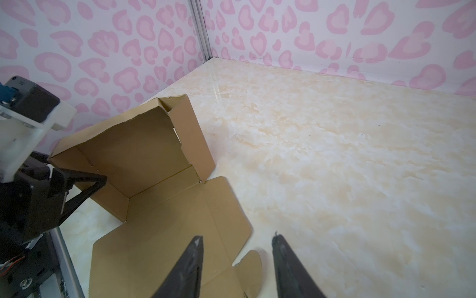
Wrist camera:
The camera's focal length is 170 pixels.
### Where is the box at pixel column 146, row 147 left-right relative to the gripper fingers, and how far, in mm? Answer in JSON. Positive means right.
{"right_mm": -168}

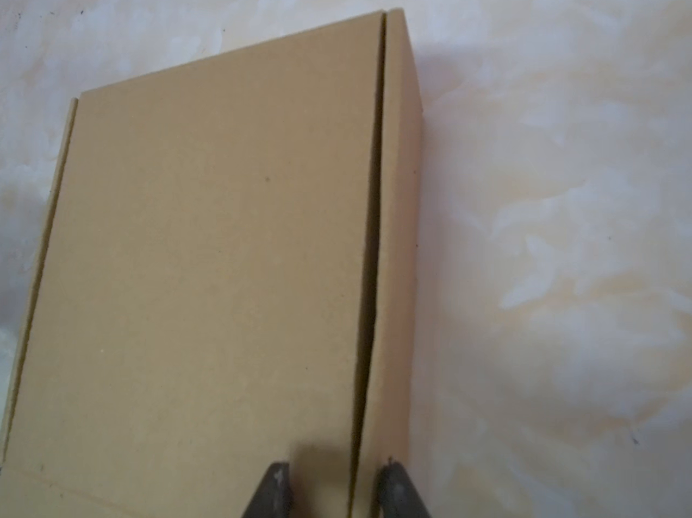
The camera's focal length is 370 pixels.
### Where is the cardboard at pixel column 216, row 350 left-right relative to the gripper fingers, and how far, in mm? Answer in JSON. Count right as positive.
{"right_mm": -38}

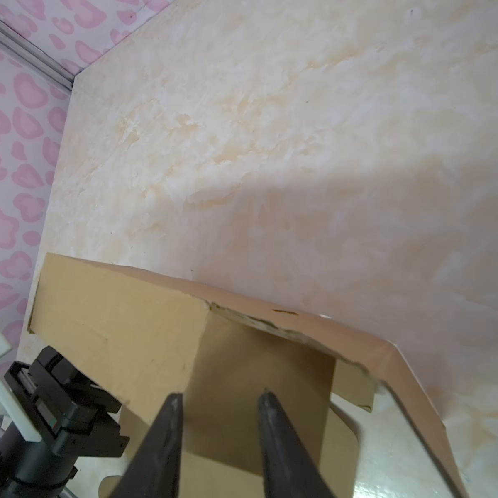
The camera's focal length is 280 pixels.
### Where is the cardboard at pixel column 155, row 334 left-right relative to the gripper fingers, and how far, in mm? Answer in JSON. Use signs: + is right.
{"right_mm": -27}

